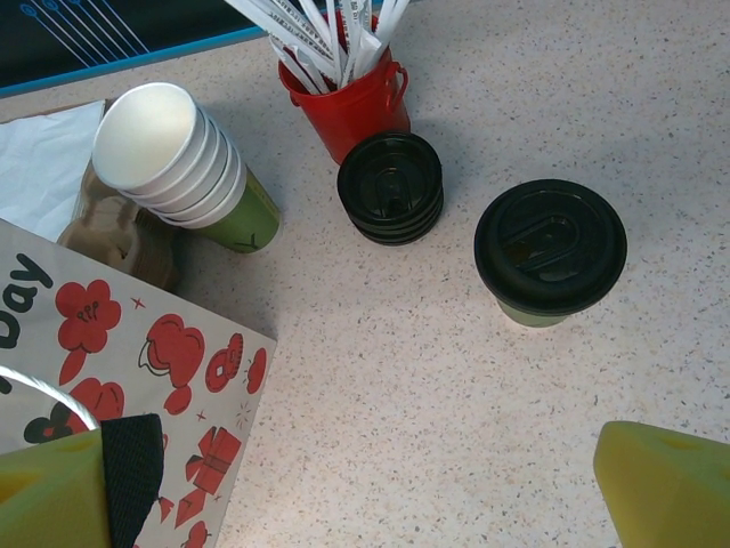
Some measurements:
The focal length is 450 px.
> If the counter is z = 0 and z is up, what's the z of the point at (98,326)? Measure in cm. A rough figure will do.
20 cm
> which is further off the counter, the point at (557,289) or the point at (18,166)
the point at (557,289)
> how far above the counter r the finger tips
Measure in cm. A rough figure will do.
29 cm
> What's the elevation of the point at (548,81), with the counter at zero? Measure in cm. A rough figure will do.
0 cm
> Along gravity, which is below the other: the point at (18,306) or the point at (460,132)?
the point at (460,132)
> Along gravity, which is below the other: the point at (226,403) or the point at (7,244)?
the point at (226,403)
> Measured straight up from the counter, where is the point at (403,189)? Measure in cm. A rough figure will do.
5 cm
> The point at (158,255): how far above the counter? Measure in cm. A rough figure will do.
6 cm
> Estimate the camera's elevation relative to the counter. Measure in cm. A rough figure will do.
38 cm
